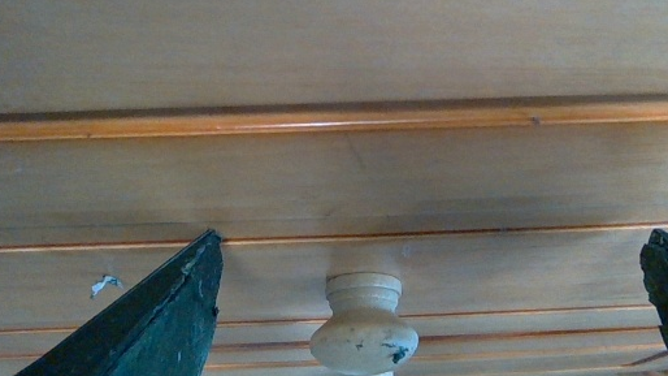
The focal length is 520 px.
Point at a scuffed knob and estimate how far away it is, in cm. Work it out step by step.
Position in the image: (363, 332)
Edges: (316, 330), (411, 356)
Apparent size = sqrt((411 - 316)**2 + (356 - 330)**2) = 98 px
Actual size ~ 2.2 cm
Depth = focal length * actual size / apparent size = 520 * 2.2 / 98 = 11.7 cm
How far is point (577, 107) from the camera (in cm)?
6.8
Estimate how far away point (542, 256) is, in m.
0.115
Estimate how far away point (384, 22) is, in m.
0.057
